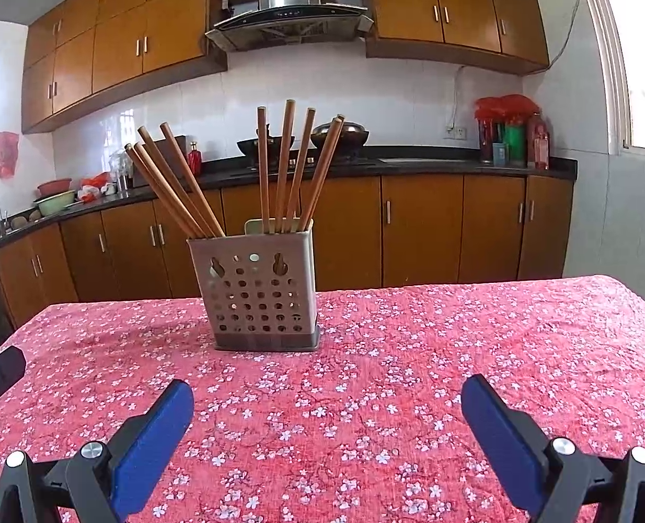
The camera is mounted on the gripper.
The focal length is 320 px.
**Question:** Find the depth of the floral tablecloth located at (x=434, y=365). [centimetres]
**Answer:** 31.2 cm

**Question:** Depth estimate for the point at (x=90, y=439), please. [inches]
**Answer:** 8.4 in

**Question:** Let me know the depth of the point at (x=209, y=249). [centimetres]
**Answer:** 31.8 cm

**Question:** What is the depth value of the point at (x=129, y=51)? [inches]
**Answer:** 52.8 in

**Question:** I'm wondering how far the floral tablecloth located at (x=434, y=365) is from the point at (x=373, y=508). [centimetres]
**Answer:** 17.6 cm

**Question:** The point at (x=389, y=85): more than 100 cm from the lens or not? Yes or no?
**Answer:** yes

